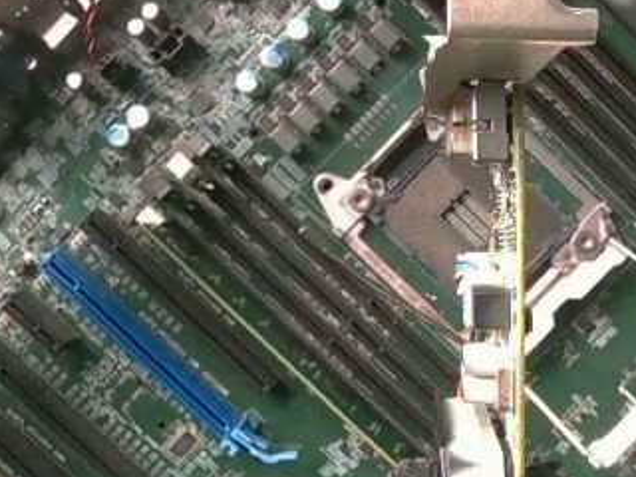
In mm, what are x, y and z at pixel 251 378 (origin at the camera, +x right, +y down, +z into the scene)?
(-23, 51, 288)

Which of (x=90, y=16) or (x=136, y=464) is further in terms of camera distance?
(x=136, y=464)

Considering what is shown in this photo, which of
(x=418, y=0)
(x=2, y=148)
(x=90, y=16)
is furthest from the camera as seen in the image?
(x=2, y=148)

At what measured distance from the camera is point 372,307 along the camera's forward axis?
0.286 meters

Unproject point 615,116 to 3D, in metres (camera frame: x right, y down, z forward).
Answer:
(0.109, -0.045, 0.275)

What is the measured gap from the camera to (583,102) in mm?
277

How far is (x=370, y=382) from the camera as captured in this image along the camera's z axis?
0.287 meters

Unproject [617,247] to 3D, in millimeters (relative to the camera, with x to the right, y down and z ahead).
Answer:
(105, 3, 264)

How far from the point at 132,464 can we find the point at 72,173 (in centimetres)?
10.9

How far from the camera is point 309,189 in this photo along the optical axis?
11.48 inches

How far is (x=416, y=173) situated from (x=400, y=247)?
1.08 inches

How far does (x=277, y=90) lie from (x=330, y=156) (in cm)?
3.1

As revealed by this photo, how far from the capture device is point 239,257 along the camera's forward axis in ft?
0.955

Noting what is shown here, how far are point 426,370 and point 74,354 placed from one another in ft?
0.427

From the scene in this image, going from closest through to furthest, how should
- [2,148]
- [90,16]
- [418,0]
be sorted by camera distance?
[90,16]
[418,0]
[2,148]

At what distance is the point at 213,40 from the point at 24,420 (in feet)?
0.514

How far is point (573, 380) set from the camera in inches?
11.12

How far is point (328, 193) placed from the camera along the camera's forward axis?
29.0 cm

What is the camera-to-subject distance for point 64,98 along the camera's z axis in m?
0.302

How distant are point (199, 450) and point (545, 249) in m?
0.149

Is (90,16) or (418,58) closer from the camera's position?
(90,16)

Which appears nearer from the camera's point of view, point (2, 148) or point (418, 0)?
point (418, 0)

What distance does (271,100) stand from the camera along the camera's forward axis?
29.2 centimetres
